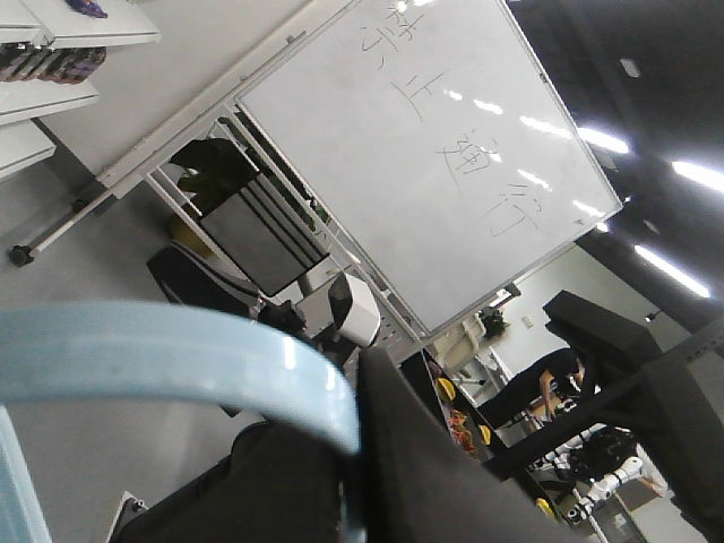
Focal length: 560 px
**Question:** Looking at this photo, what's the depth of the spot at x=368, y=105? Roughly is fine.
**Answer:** Approximately 190 centimeters

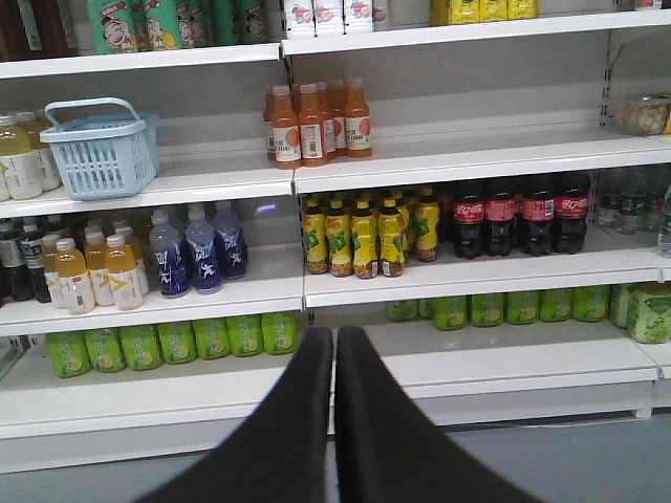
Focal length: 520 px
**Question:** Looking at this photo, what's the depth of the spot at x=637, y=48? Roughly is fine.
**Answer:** Approximately 144 centimeters

